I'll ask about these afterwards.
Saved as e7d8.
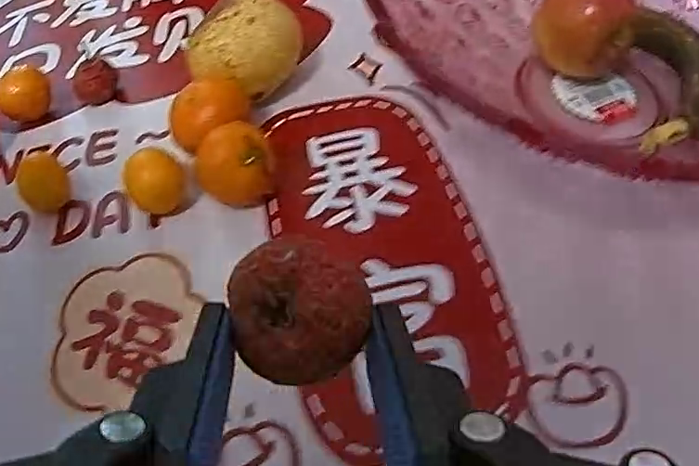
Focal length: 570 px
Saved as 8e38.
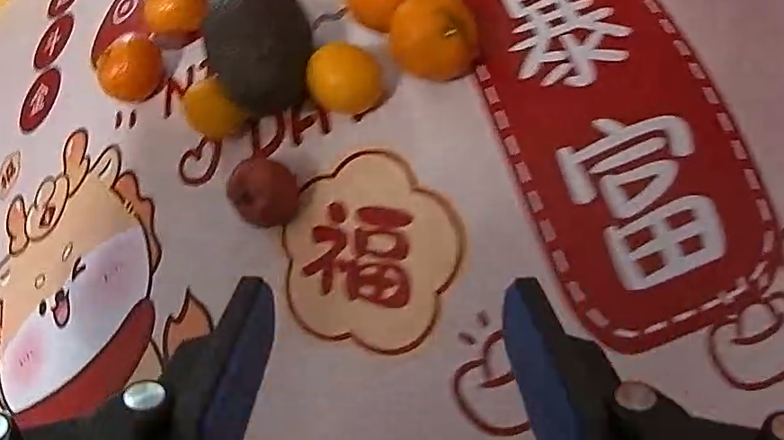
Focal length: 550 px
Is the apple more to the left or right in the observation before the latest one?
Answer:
Right
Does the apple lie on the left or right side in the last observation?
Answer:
Left
